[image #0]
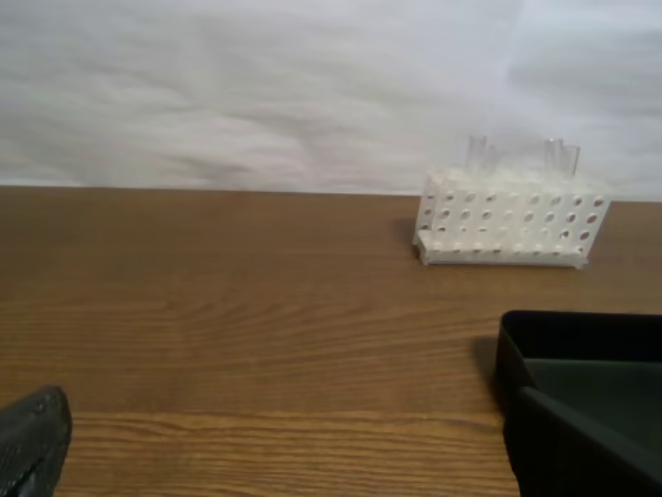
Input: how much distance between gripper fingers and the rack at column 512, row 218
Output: 43.3 centimeters
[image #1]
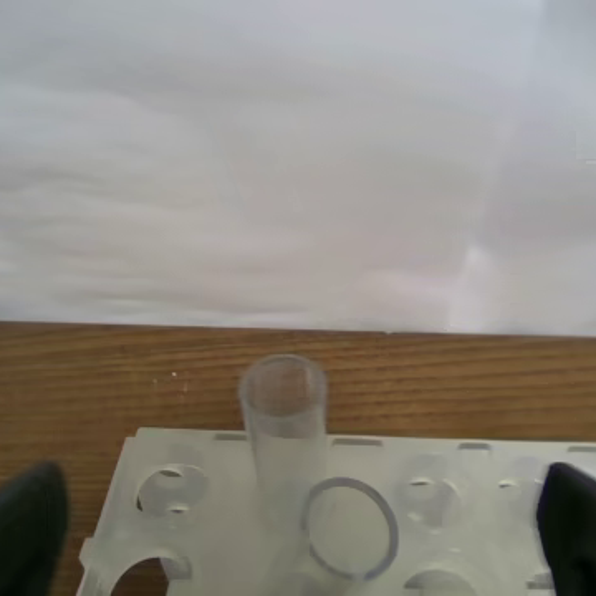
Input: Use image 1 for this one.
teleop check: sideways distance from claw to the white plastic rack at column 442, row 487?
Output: 3.4 centimeters right
